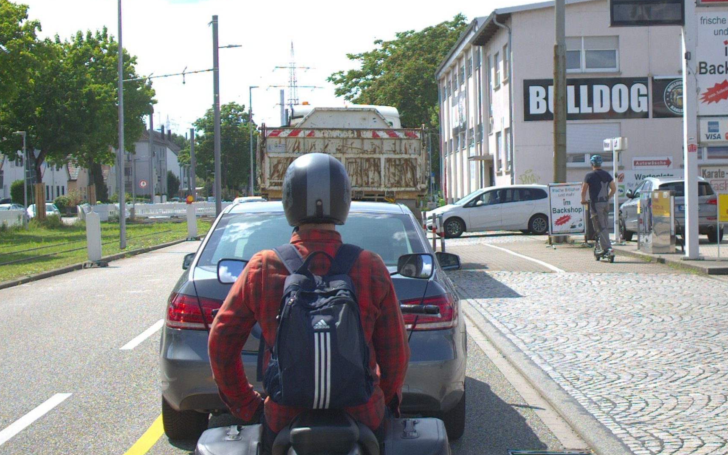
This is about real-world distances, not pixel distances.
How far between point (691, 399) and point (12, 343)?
25.1 feet

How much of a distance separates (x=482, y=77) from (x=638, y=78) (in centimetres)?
1896

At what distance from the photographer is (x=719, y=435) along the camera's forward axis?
29.3ft

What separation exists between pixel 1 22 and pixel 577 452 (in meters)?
52.6

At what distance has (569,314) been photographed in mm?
17407

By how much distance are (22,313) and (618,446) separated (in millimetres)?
11786

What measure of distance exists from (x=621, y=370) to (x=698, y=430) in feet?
9.89

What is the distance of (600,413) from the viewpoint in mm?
10003

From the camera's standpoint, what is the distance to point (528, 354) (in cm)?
1355

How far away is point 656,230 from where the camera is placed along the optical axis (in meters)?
34.4

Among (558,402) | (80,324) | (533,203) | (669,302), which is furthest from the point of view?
(533,203)

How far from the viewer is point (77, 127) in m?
75.3

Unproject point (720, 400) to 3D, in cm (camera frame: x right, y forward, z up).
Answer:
(252, 1026, -121)

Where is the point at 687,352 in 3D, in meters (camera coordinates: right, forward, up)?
(2.92, 13.12, -1.12)

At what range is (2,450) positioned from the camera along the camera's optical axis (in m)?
8.77

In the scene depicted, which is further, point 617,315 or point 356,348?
point 617,315

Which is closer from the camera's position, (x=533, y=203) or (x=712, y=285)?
(x=712, y=285)

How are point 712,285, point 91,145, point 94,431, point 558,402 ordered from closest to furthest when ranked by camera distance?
point 94,431 → point 558,402 → point 712,285 → point 91,145

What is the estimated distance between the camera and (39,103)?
2825 inches

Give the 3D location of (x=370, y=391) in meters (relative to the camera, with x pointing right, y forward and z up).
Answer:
(0.02, 4.61, -0.51)

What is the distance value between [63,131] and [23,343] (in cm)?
5945

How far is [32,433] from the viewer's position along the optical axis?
934 centimetres

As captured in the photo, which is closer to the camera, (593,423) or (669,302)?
(593,423)
